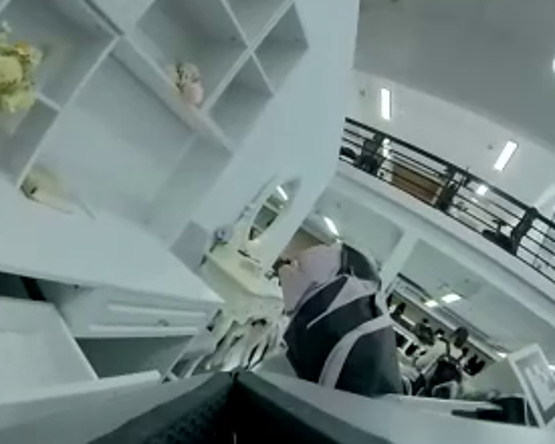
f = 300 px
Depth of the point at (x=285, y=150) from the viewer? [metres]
around 2.227 metres
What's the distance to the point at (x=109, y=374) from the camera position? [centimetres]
around 124.8 centimetres
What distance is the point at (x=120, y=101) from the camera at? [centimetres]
around 104.8 centimetres
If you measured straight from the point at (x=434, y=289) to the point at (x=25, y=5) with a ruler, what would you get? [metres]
around 6.172 metres
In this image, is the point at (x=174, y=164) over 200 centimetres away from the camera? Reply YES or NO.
NO
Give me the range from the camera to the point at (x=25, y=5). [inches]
around 23.4 inches
